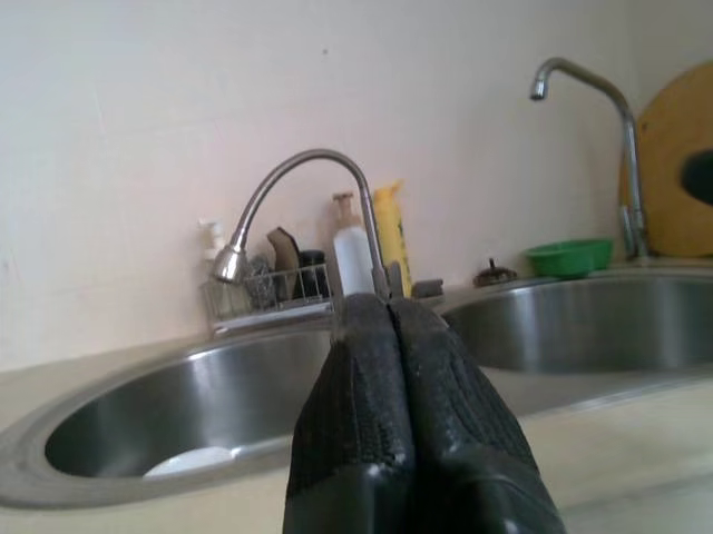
<question>Say which is nearer to the lens: the spot at (687,391) or the spot at (442,239).
[a] the spot at (687,391)
[b] the spot at (442,239)</question>
<answer>a</answer>
<question>So how far away from us is the spot at (422,196) in this picture?
[a] 46.4 centimetres
[b] 78.5 centimetres</question>
<answer>b</answer>
<question>The spot at (383,22) nearer to the lens than the spot at (110,476)?
[a] No
[b] Yes</question>
<answer>a</answer>
<question>What is the distance between the camera and the spot at (299,277)?
[a] 264.1 centimetres
[b] 109.5 centimetres
[c] 170.1 centimetres
[d] 70.5 centimetres</question>
<answer>d</answer>
<question>Depth reading at the spot at (379,43)?
[a] 286.1 centimetres
[b] 149.7 centimetres
[c] 78.4 centimetres</question>
<answer>c</answer>
